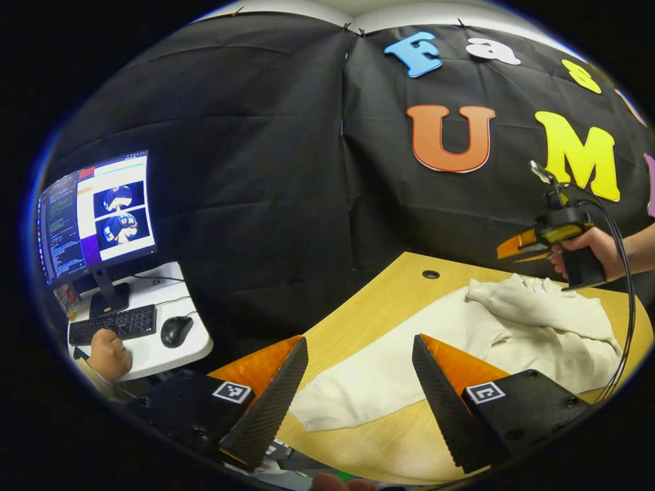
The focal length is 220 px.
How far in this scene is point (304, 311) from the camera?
0.868 m

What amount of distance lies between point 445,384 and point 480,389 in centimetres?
2.0

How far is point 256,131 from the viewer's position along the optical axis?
59.0 cm

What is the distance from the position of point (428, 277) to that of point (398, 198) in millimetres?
339

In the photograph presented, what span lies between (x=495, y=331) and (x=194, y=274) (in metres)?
0.830

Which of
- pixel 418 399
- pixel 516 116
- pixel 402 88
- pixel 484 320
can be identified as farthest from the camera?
pixel 402 88

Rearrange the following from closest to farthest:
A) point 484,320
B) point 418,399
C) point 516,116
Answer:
1. point 418,399
2. point 484,320
3. point 516,116

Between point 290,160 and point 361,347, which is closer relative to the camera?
point 361,347

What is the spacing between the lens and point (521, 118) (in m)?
0.353

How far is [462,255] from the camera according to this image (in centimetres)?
63.3

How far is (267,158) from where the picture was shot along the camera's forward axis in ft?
2.093

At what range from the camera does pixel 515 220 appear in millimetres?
480

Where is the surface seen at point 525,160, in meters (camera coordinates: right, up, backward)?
(0.571, 0.305, -0.401)

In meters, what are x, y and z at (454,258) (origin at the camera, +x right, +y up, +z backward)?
(0.432, -0.048, -0.657)

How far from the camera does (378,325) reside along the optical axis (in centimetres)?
37.1

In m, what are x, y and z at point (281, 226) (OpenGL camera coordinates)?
(-0.158, 0.075, -0.729)

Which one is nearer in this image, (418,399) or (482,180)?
(418,399)

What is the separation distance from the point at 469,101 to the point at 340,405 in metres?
0.943

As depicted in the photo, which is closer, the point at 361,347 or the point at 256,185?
the point at 361,347

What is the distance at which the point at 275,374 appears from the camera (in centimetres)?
9.1

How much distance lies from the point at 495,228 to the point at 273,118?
82.8 cm

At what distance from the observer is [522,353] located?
20.1 centimetres

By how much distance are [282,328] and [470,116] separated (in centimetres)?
115.0
